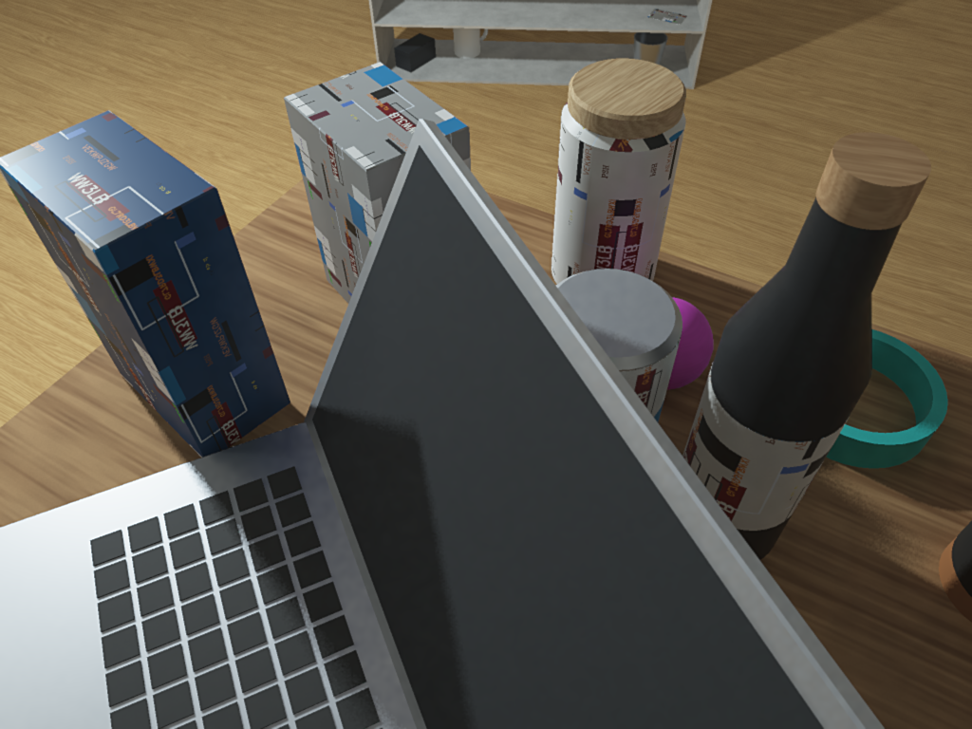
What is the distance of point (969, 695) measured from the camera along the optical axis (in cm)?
35.5

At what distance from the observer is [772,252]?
60.33 inches

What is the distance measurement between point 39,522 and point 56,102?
6.314 feet

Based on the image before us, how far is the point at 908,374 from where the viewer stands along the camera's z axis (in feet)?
1.526

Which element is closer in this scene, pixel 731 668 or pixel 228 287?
pixel 731 668

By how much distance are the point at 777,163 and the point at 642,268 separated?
1.409 m

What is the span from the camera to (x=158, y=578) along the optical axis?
387 millimetres

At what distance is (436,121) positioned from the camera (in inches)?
16.45

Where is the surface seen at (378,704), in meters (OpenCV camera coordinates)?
(-0.049, 0.155, 0.345)

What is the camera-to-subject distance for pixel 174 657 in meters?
0.360

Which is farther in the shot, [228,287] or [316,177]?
[316,177]

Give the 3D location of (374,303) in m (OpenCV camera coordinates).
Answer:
(-0.055, -0.030, 0.375)

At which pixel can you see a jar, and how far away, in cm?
[616,166], 43.4 cm

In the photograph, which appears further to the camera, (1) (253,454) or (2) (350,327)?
(1) (253,454)

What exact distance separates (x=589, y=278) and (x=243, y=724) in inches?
10.25

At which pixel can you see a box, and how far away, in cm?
(153, 275), 35.0 cm

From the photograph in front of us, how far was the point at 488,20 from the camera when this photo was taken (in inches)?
74.31

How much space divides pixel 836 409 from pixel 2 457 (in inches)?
17.94

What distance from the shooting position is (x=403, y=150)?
0.400 m
